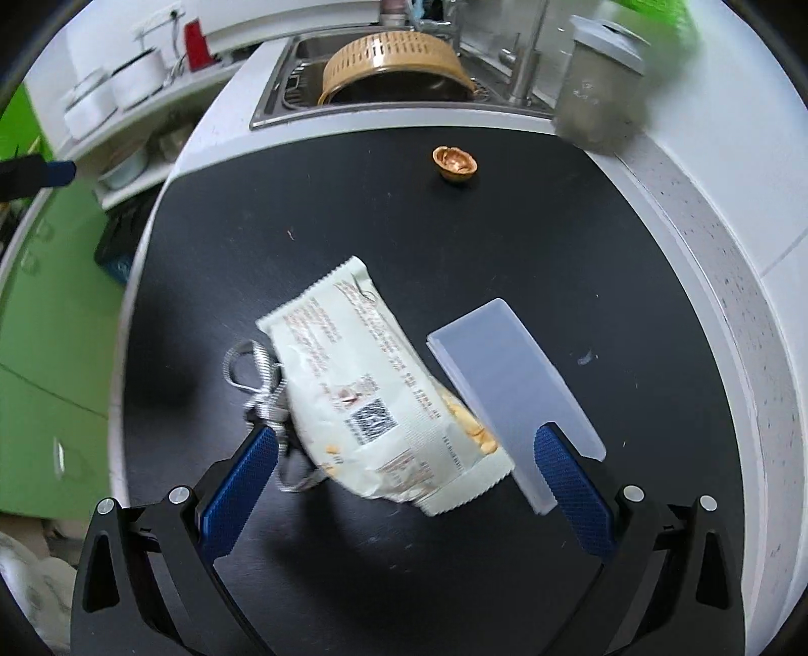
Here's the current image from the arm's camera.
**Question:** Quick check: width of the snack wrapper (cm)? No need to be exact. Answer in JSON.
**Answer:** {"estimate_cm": 6}

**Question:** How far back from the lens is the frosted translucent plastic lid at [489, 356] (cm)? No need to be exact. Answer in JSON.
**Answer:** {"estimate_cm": 15}

